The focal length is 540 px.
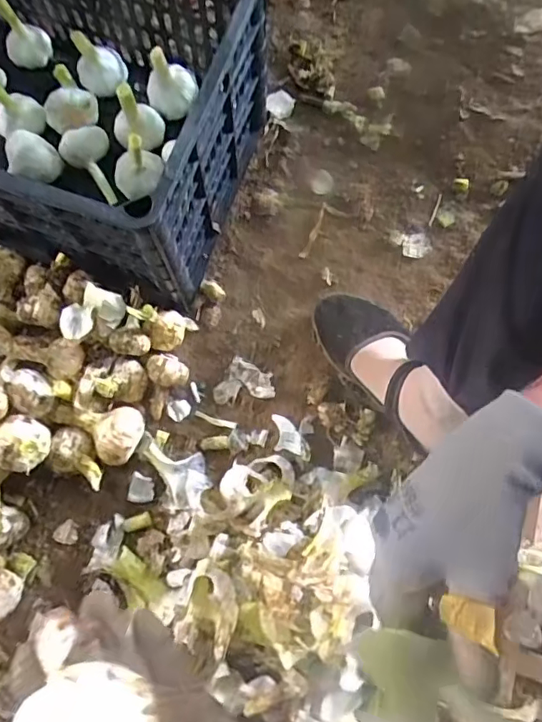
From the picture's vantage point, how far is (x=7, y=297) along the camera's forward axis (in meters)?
0.646

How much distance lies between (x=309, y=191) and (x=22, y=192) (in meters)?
0.354

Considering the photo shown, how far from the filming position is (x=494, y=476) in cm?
27.1

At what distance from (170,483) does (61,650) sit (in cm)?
33.8

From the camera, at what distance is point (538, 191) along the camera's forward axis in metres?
0.337

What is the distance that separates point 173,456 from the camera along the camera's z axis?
0.614 metres

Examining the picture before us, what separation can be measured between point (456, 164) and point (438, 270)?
0.138 m

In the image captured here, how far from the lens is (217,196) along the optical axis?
64.5 centimetres

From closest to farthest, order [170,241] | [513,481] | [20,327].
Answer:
[513,481], [170,241], [20,327]

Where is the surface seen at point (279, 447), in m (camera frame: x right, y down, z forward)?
(0.009, 0.098, 0.619)

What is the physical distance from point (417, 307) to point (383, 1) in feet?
1.375

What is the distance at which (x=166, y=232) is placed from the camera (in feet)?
1.625

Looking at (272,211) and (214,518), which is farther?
(272,211)

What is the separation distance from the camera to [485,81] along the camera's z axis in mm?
691

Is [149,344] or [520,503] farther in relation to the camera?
[149,344]

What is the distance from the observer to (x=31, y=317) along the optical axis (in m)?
0.600

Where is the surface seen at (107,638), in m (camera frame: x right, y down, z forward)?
(-0.088, 0.150, 0.293)

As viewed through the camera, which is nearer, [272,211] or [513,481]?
[513,481]

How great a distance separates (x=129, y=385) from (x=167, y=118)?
0.327 m

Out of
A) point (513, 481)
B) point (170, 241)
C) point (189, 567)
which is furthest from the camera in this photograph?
point (189, 567)

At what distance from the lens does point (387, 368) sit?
1.825ft

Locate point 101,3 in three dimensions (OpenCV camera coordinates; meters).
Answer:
(-0.189, -0.397, 0.602)

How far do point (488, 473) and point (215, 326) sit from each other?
1.409ft
